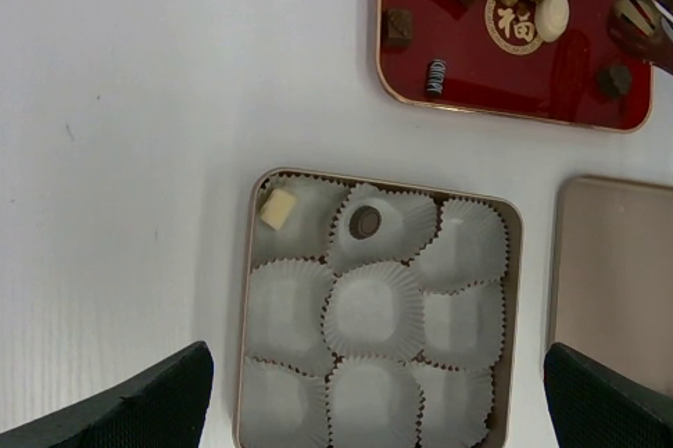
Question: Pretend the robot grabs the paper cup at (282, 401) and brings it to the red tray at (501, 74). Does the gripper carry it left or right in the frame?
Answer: right

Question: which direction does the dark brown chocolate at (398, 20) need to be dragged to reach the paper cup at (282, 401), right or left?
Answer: left

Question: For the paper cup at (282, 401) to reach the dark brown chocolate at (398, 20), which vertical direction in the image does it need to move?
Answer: up

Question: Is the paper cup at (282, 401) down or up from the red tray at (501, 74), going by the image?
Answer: down

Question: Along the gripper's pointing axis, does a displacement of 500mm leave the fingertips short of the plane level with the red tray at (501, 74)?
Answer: no

